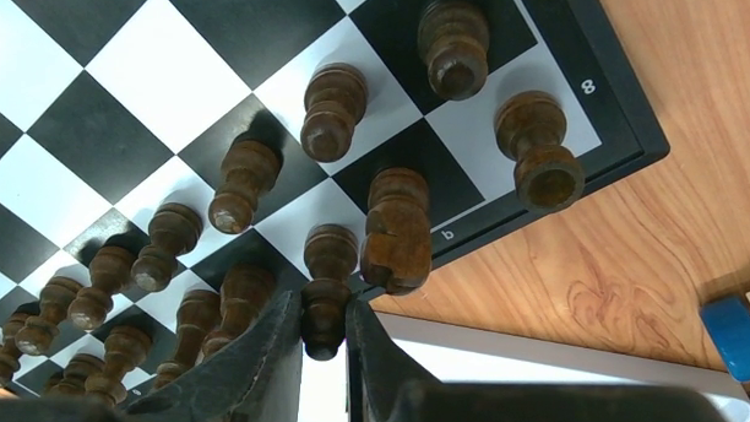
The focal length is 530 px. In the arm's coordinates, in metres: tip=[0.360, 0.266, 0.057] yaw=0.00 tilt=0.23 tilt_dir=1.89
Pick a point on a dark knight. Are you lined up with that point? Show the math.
Dark knight: pixel (393, 232)
Where the gripper would land: (323, 304)
Offset right in the image ≈ 0.018 m
Offset up in the image ≈ 0.029 m
Image right, in the arm's axes = (cos(yaw), sin(yaw)) = (cos(0.00), sin(0.00)) = (1.000, 0.000)
Image up, in the arm's axes = (-sin(yaw), cos(yaw)) = (0.000, 1.000)
Move = offset right × image right + offset up × image up = 0.018 × (1.000, 0.000) + 0.029 × (0.000, 1.000) = (0.018, 0.029) m
Target = tip + move = (0.360, 0.266) + (0.018, 0.029) = (0.378, 0.295) m
Distance to move = √(0.018² + 0.029²) = 0.034 m
Lined up (within 0.02 m)? 0.034 ≥ 0.02, so no
